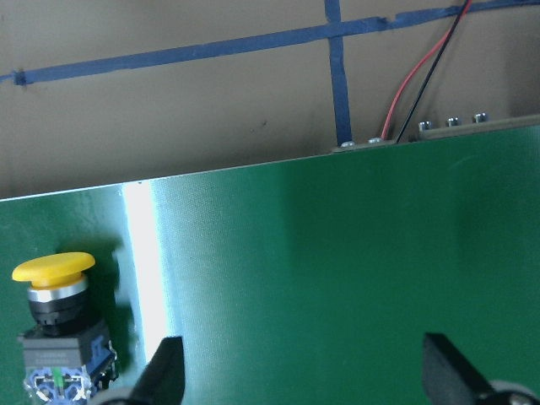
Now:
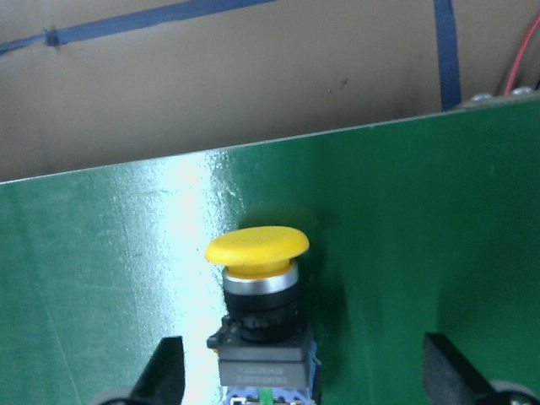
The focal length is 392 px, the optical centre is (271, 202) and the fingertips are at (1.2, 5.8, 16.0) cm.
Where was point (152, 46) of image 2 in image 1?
[107, 89]
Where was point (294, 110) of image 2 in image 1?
[225, 144]
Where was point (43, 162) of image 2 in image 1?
[9, 184]
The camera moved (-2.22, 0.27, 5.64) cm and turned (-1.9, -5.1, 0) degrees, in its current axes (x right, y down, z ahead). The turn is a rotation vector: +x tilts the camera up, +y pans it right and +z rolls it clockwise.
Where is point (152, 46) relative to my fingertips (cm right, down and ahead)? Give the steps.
In image 1: (107, 89)
Lens distortion: small
With the camera's turn undone = (107, 89) rotated by (1.9, 5.1, 0) degrees = (145, 79)
Disparity in y = 79 - 46 = 33 px
Pixels from centre = 79 - 202 = -123 px
Depth = (focal length * move down - pixels from centre * move ahead) / disparity = (392 * 0.27 - (-123) * 5.64) / 33 = (105.84 - (-693.72)) / 33 = 799.56 / 33 = 24.2 cm
Right of the camera = (x - centre x) * depth / focal length = (152 - 271) * 24.2 / 392 = -7.3 cm
Down from the camera = (y - centre y) * depth / focal length = (46 - 202) * 24.2 / 392 = -9.6 cm
From the fingertips = (right, down, depth) - fingertips = (-7.3, -9.6, 24.2) - (1.2, 5.8, 16.0) = (-8.5, -15.4, 8.2) cm
Would the fingertips close on that exact spot? no
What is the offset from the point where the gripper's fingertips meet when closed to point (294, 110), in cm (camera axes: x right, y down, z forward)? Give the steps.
In image 1: (225, 144)
Lens distortion: small
With the camera's turn undone = (225, 144) rotated by (1.9, 5.1, 0) degrees = (260, 131)
Disparity in x = 260 - 294 = -34 px
Pixels from centre = 260 - 271 = -11 px
Depth = (focal length * move right - pixels from centre * move ahead) / disparity = (392 * (-2.22) - (-11) * 5.64) / (-34) = (-870.24 - (-62.04)) / (-34) = -808.2 / (-34) = 23.8 cm
Right of the camera = (x - centre x) * depth / focal length = (294 - 271) * 23.8 / 392 = 1.4 cm
Down from the camera = (y - centre y) * depth / focal length = (110 - 202) * 23.8 / 392 = -5.6 cm
From the fingertips = (right, down, depth) - fingertips = (1.4, -5.6, 23.8) - (1.2, 5.8, 16.0) = (0.2, -11.4, 7.8) cm
Would the fingertips close on that exact spot? no
